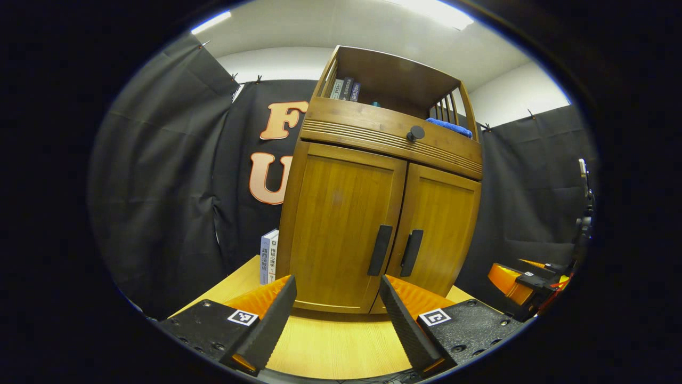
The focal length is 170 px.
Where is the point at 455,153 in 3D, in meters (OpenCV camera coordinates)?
(0.344, -0.139, 0.415)

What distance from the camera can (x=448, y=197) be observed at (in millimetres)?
412

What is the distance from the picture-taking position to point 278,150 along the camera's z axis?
95.2 centimetres

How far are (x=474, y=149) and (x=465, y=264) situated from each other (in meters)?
1.020

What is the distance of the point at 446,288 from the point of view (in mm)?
415

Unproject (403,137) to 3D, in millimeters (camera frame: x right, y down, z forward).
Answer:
(168, -172, 411)

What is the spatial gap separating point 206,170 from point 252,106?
1.950 ft

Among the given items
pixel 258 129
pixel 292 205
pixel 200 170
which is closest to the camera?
pixel 292 205

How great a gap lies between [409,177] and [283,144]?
812 millimetres

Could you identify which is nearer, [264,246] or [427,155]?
[427,155]

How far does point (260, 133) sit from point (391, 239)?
1019 millimetres

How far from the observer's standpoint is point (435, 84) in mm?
581

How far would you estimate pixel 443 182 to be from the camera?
0.410 meters

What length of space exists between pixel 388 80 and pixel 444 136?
521 millimetres

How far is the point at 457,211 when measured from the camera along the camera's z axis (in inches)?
16.28

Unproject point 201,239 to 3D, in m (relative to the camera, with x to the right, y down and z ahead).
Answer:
(-0.834, 0.304, 0.738)

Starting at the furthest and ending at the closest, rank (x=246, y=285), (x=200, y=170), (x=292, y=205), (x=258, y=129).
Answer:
(x=258, y=129) > (x=200, y=170) > (x=246, y=285) > (x=292, y=205)

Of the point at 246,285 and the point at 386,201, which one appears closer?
the point at 386,201

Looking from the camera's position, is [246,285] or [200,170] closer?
[246,285]

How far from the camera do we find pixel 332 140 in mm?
399

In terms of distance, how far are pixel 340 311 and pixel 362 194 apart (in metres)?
0.413

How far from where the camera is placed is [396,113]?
1.365ft

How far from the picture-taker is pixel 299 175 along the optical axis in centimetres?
39.5
